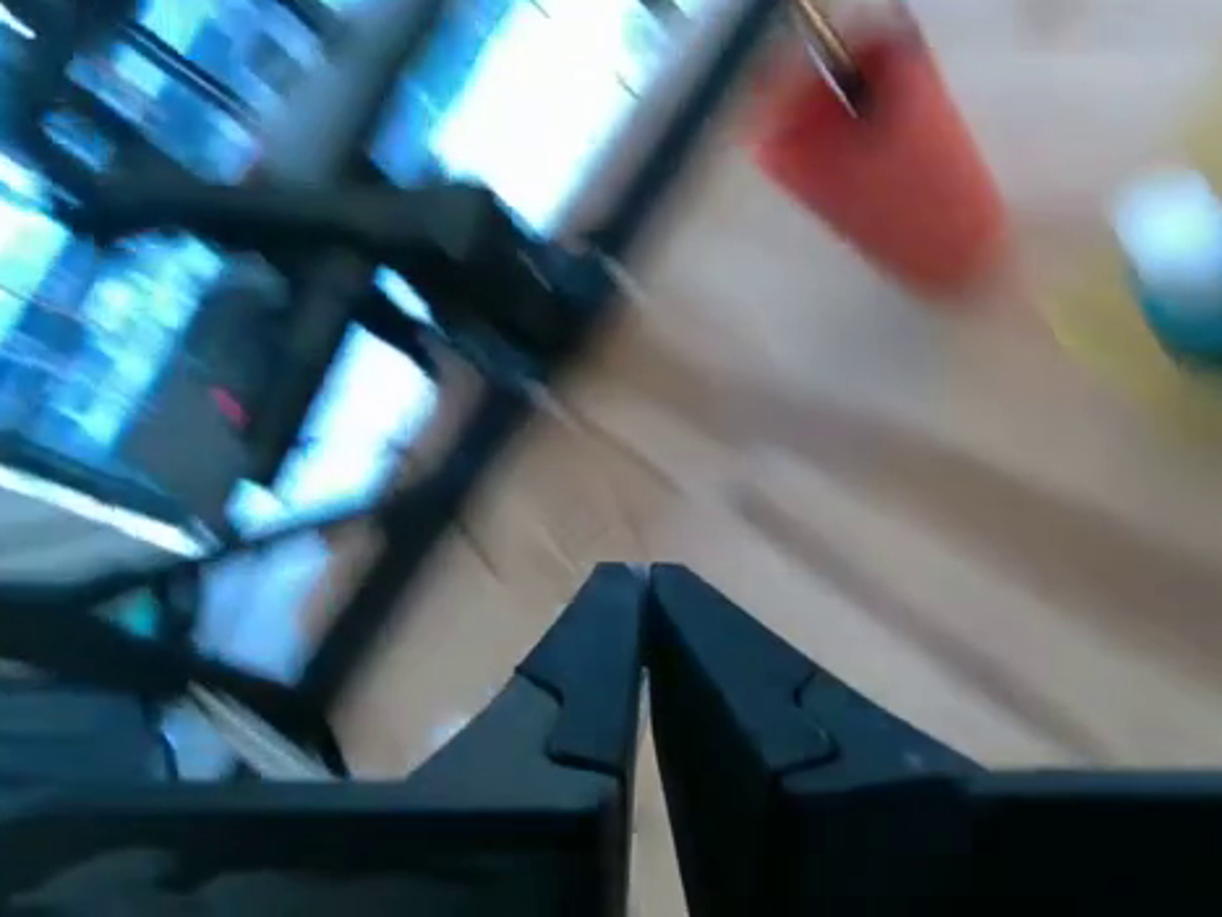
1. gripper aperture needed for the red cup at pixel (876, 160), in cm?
7.4 centimetres
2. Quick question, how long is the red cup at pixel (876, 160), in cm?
11.1 centimetres
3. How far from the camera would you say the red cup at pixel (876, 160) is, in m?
0.346 metres
